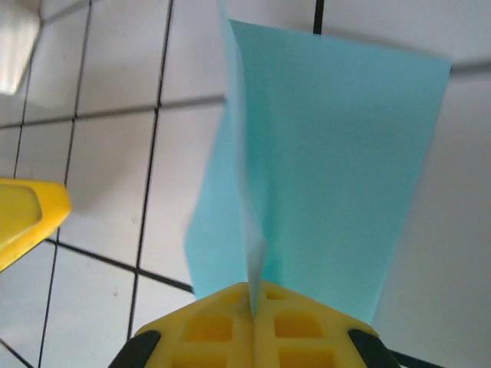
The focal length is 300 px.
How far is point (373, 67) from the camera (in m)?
0.12
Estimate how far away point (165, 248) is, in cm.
17.0
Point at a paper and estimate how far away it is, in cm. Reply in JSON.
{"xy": [324, 136], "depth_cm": 12.5}
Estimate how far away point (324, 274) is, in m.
0.12
